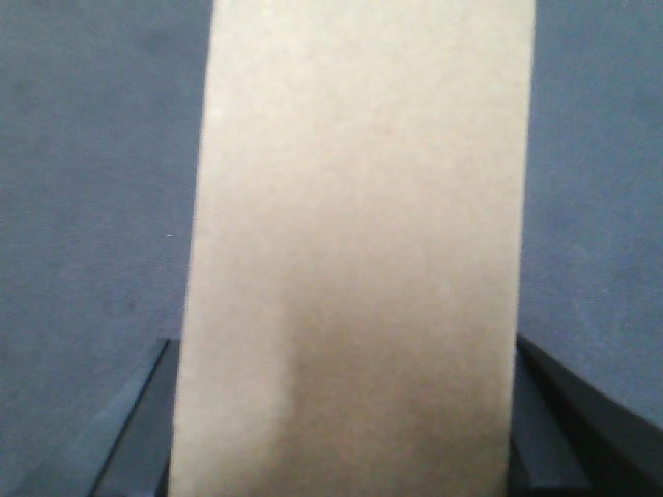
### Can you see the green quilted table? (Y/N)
N.

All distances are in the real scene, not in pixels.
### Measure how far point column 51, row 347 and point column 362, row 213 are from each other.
346 millimetres.

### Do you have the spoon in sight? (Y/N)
N.

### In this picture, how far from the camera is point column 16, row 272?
379 millimetres.

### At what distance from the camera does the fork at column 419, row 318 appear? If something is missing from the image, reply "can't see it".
can't see it

